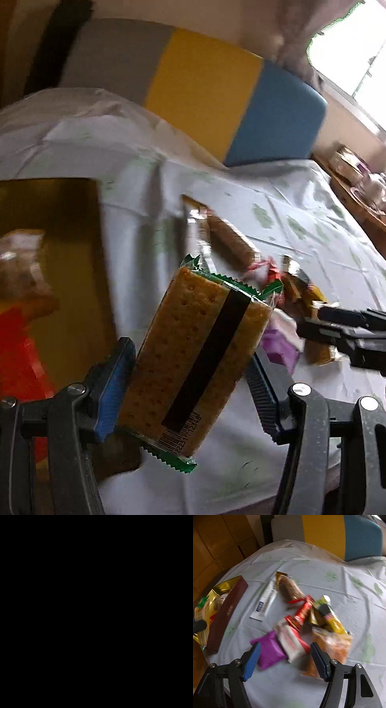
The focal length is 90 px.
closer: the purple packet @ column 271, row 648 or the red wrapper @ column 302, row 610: The purple packet.
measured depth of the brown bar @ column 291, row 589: 227 millimeters.
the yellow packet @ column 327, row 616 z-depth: 158 millimeters.
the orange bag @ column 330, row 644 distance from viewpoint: 123 millimeters.
